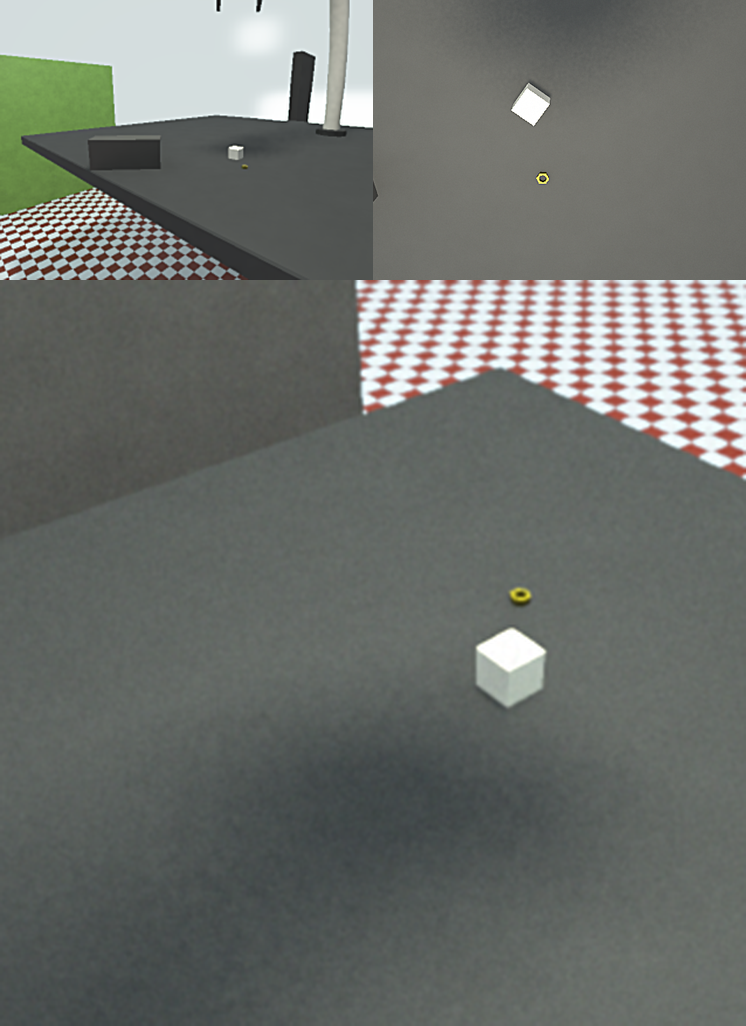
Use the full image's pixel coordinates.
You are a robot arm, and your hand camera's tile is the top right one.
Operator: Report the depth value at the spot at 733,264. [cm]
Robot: Approximately 48.3 cm.
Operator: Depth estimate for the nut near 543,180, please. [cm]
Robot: I'd estimate 45.4 cm.
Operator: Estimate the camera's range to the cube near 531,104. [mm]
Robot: Around 411 mm.
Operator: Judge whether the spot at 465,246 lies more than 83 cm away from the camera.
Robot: no
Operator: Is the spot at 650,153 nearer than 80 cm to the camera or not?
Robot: yes
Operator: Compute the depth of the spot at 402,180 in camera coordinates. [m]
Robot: The spot at 402,180 sits about 0.456 m away.
